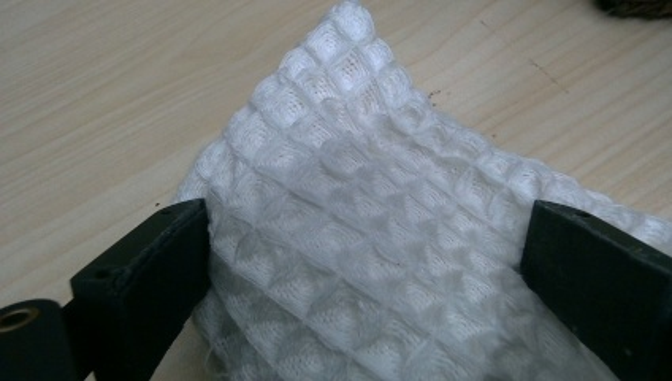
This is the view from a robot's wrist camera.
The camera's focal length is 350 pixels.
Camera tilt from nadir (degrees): 22
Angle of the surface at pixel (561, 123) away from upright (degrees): 90
